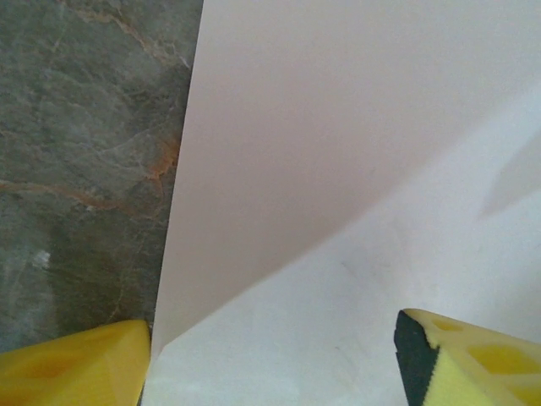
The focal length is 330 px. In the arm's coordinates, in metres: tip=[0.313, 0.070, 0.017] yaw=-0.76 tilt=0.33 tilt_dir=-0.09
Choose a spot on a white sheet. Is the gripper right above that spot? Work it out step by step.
White sheet: at (338, 321)
Spot straight below the gripper: (264, 313)
Error right in the image ~ 0.025 m
Error up in the image ~ -0.007 m
Image right, in the arm's axes = (cos(yaw), sin(yaw)) = (cos(-0.76), sin(-0.76)) = (0.725, -0.689)
Image up, in the arm's axes = (-sin(yaw), cos(yaw)) = (0.689, 0.725)
Move = error right * image right + error up * image up = 0.025 * (0.725, -0.689) + (-0.007) * (0.689, 0.725) = (0.013, -0.022) m
Target = tip + move = (0.313, 0.070) + (0.013, -0.022) = (0.326, 0.048) m
Distance to move = sqrt(0.013**2 + (-0.022)**2) = 0.026 m
Lined up (within 0.02 m)? 0.026 >= 0.02, so no
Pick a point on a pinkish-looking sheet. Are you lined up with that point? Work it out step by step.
Pinkish-looking sheet: at (321, 127)
Spot straight below the gripper: (264, 313)
Error right in the image ~ 0.017 m
Error up in the image ~ 0.055 m
Image right, in the arm's axes = (cos(yaw), sin(yaw)) = (cos(-0.76), sin(-0.76)) = (0.725, -0.689)
Image up, in the arm's axes = (-sin(yaw), cos(yaw)) = (0.689, 0.725)
Move = error right * image right + error up * image up = 0.017 * (0.725, -0.689) + 0.055 * (0.689, 0.725) = (0.050, 0.028) m
Target = tip + move = (0.313, 0.070) + (0.050, 0.028) = (0.363, 0.098) m
Distance to move = sqrt(0.050**2 + 0.028**2) = 0.057 m
Lined up (within 0.02 m)? 0.057 >= 0.02, so no
